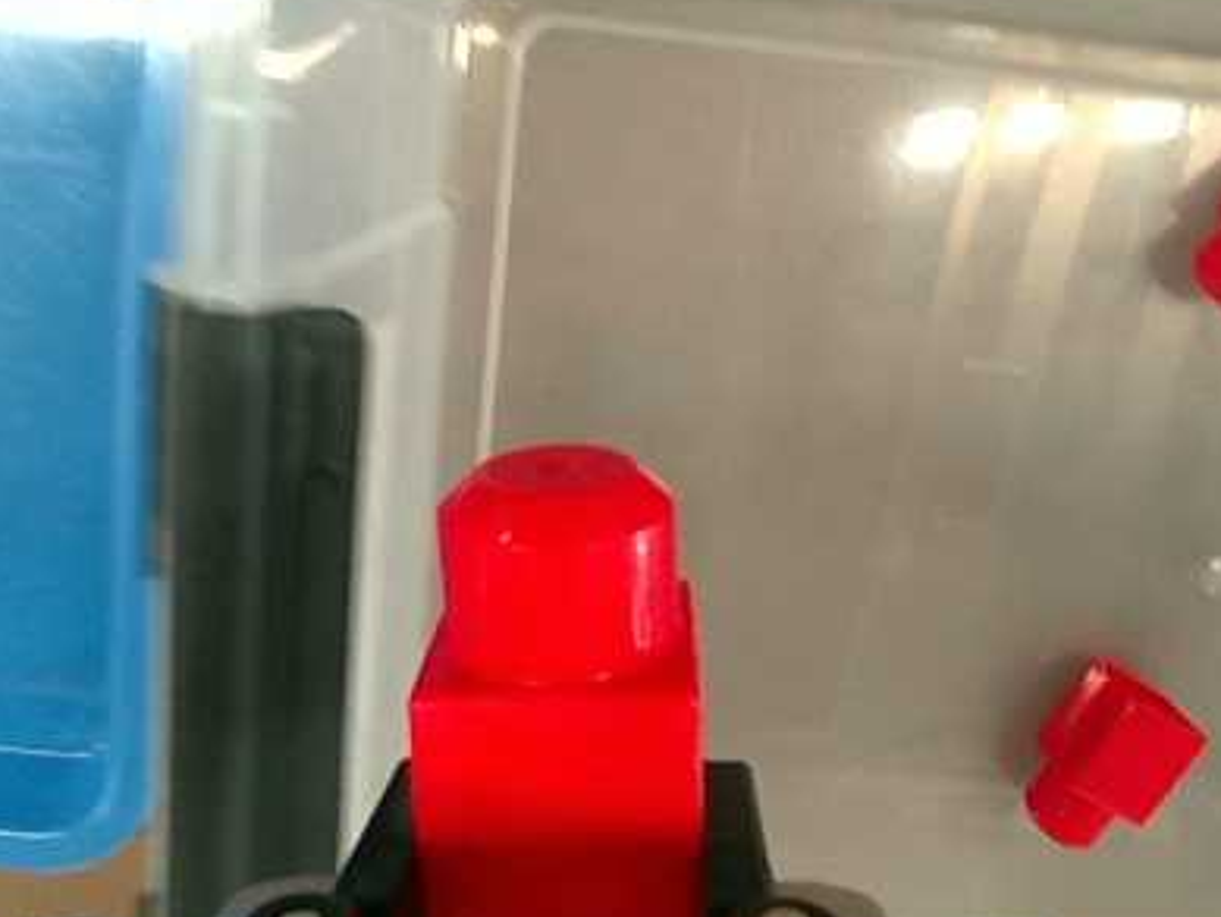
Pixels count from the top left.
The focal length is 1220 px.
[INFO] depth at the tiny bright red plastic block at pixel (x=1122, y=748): 0.386 m
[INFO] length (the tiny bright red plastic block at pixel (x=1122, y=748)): 0.059 m
